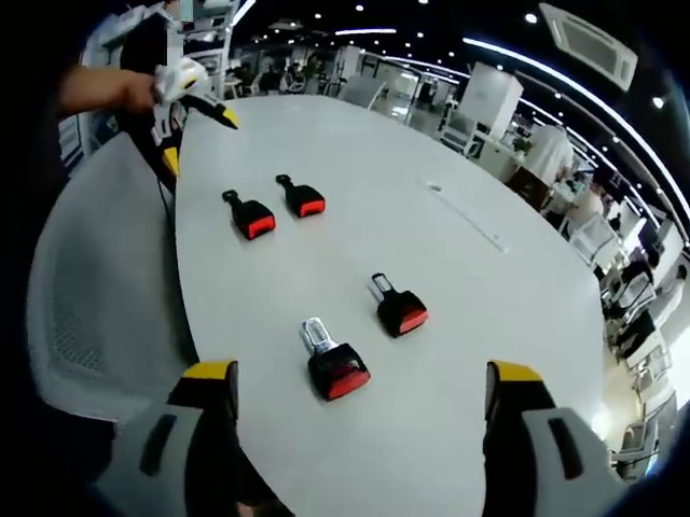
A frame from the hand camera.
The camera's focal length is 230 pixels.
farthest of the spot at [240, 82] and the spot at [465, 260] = the spot at [240, 82]
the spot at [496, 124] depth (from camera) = 324 cm
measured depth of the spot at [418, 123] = 457 cm
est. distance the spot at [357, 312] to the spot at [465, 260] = 24 cm
